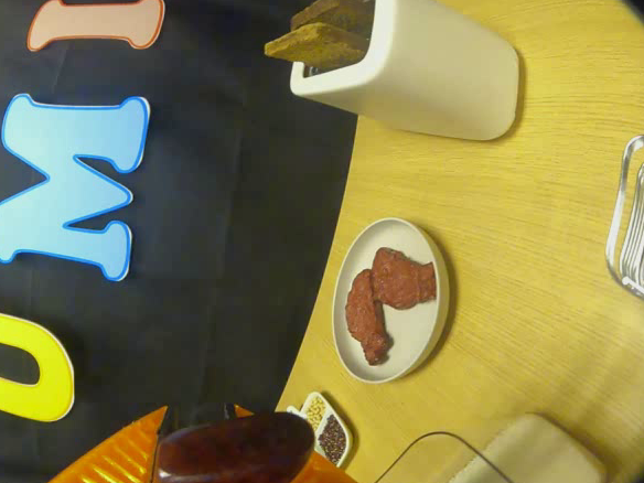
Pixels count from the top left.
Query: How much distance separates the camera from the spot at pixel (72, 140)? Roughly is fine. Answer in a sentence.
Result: Along the camera's viewing axis, the spot at pixel (72, 140) is 49 centimeters out.
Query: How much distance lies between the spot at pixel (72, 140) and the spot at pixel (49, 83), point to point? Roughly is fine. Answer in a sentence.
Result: Measured in 3D, the distance from the spot at pixel (72, 140) to the spot at pixel (49, 83) is 16 centimeters.
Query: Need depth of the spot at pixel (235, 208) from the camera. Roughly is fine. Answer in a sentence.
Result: The spot at pixel (235, 208) sits 61 centimeters from the camera.
